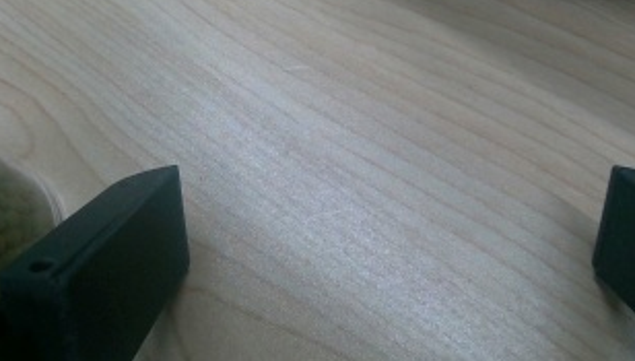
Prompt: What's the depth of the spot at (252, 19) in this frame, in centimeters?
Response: The estimated depth of the spot at (252, 19) from the camera is 14.8 cm.

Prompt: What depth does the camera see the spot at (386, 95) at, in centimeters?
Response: The camera's distance to the spot at (386, 95) comes out to 13.2 cm.

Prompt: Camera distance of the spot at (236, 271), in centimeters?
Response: The spot at (236, 271) is at a depth of 11.5 cm.

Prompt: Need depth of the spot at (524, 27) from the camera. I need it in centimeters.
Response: Measured from the camera, the spot at (524, 27) is 14.1 cm away.

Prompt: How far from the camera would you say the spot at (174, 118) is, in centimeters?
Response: The spot at (174, 118) lies at roughly 13.4 cm from the camera.

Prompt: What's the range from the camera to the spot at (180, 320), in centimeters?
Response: Seen from the camera, the spot at (180, 320) lies at a depth of 11.0 cm.

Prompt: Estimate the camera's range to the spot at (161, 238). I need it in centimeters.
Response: Relative to the camera, the spot at (161, 238) sits at a depth of 8.2 cm.

